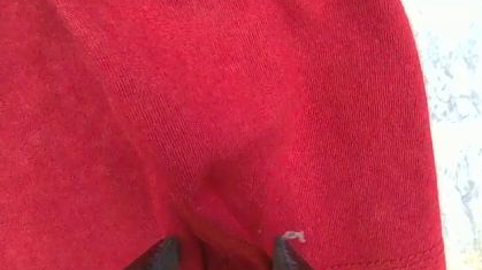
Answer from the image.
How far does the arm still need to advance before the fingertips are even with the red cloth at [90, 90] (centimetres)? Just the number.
3.4
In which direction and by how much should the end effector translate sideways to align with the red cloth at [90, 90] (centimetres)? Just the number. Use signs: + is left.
4.2
